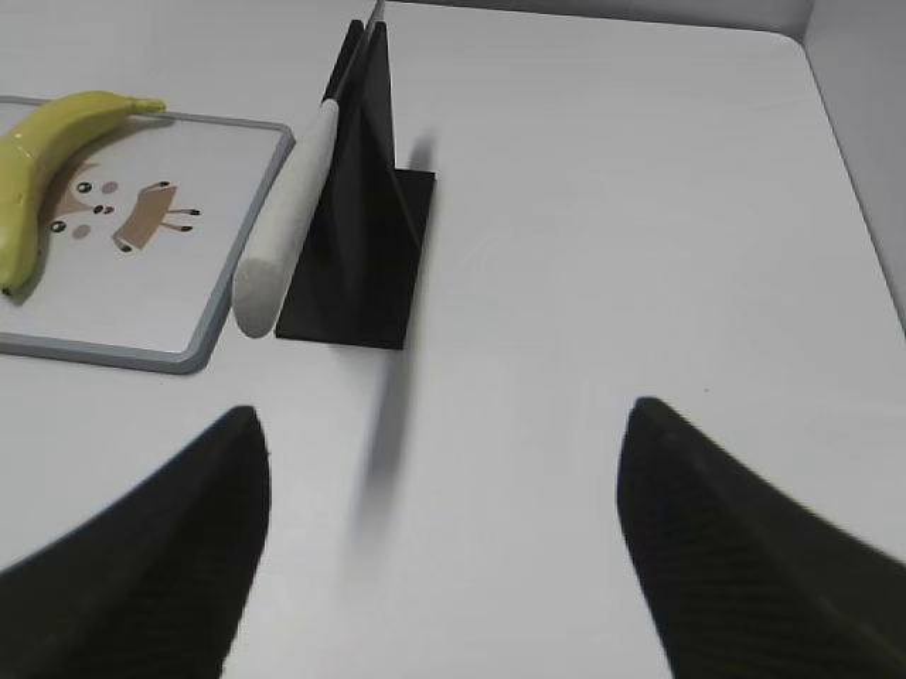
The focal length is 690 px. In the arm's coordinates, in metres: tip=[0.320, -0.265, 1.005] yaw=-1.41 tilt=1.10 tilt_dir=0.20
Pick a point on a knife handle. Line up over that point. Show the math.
Knife handle: pixel (283, 225)
Going straight down, the gripper lands: below the picture
Gap right in the picture: about -0.067 m
Gap up in the picture: about 0.138 m
Picture right, in the arm's axes = (cos(yaw), sin(yaw)) = (cos(-1.41), sin(-1.41)) = (0.160, -0.987)
Picture up, in the arm's axes = (-sin(yaw), cos(yaw)) = (0.987, 0.160)
Move = gap right * picture right + gap up * picture up = -0.067 * (0.160, -0.987) + 0.138 * (0.987, 0.160) = (0.125, 0.088) m
Target = tip + move = (0.320, -0.265) + (0.125, 0.088) = (0.445, -0.177) m
Length of the move = sqrt(0.125^2 + 0.088^2) = 0.153 m
Already lined up (within 0.02 m)? 0.153 >= 0.02, so no
